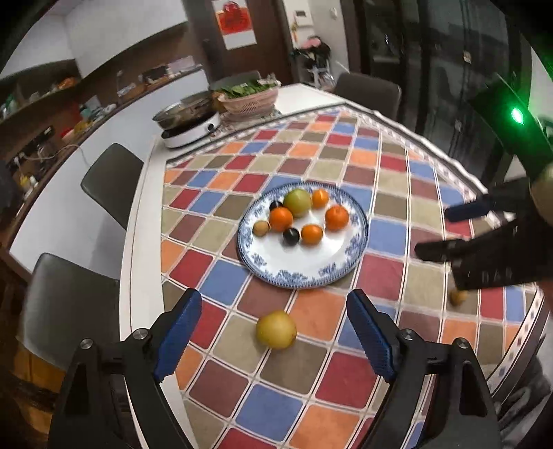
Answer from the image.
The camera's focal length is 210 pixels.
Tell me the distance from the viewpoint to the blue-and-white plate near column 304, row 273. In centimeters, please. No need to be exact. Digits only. 30
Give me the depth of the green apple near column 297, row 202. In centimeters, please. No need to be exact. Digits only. 34
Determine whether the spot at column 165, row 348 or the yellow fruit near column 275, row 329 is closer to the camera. spot at column 165, row 348
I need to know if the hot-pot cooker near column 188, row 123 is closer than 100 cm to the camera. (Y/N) Y.
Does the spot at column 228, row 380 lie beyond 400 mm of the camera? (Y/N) N.
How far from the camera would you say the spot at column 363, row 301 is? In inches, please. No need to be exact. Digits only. 4
